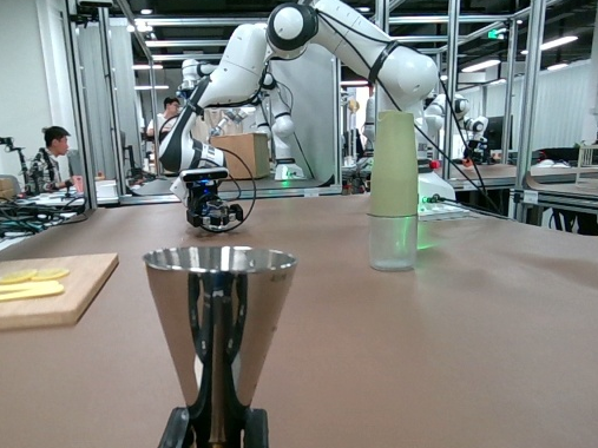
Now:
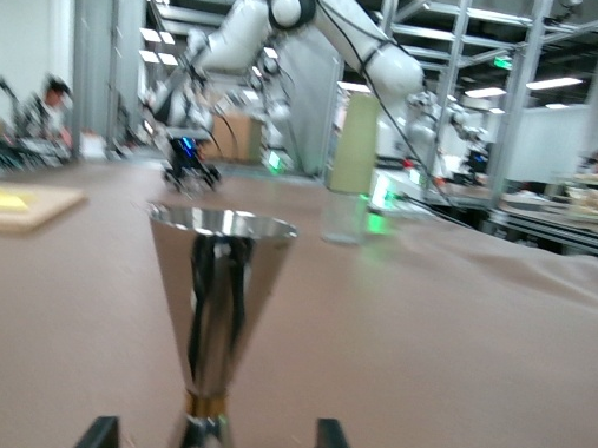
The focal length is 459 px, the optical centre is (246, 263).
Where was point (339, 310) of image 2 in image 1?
[434, 371]
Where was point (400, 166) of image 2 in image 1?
[428, 168]
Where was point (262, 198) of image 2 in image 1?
[289, 223]
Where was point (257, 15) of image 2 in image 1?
[256, 40]
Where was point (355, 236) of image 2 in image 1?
[407, 258]
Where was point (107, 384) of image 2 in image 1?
out of view
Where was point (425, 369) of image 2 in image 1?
out of view
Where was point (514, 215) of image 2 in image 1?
[545, 192]
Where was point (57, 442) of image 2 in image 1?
out of view
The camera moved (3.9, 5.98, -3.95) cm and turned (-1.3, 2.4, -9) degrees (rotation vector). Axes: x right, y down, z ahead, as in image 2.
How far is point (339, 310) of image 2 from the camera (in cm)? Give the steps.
Same point in image 1: (434, 371)
Lens distortion: small
Without the rotation = (434, 371) rotated by (1.3, -2.4, 9) degrees = (393, 384)
Disparity in y = 384 - 310 = 74 px
Pixels from centre = 384 - 263 = 121 px
Depth = (focal length * move down - pixels from centre * move ahead) / disparity = (459 * 5.98 - 121 * (-3.95)) / 74 = (2744.82 - (-477.95)) / 74 = 3222.77 / 74 = 43.6 cm
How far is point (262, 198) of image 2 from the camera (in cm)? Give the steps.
Same point in image 1: (289, 223)
Lens distortion: small
Without the rotation = (289, 223) rotated by (1.3, -2.4, 9) degrees = (276, 218)
Disparity in y = 218 - 198 = 20 px
Pixels from centre = 218 - 263 = -45 px
Depth = (focal length * move down - pixels from centre * move ahead) / disparity = (459 * 5.98 - (-45) * (-3.95)) / 20 = (2744.82 - 177.75) / 20 = 2567.07 / 20 = 128.4 cm
